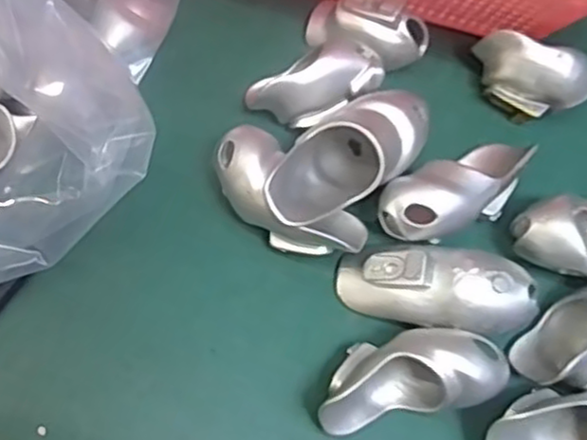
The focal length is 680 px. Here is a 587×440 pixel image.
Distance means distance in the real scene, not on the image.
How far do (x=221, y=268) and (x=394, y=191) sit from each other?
0.288 ft

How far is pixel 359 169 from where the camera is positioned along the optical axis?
0.358 metres

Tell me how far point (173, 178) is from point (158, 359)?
0.091 m

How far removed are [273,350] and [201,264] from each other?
5.4cm

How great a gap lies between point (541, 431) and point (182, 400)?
0.523ft

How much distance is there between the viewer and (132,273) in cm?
32.2

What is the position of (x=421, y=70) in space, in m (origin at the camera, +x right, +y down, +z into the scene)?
(0.064, -0.080, 0.404)

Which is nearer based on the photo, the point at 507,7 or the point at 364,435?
the point at 364,435

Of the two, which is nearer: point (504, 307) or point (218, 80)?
point (504, 307)

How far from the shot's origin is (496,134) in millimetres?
400

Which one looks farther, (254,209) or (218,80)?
(218,80)

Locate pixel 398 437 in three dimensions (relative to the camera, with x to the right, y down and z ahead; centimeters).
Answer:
(4.5, 9.9, 32.3)

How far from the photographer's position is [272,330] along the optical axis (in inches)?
13.08

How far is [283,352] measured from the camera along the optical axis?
32.9cm

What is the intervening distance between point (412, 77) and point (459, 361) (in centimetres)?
16.7

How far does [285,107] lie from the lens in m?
0.352

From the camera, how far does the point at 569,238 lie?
34.8 centimetres

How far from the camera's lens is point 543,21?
382 millimetres

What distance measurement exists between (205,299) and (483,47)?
0.626 feet

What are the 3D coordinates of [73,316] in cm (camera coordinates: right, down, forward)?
(-10.4, 4.6, 31.1)

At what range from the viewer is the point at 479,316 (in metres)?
0.329
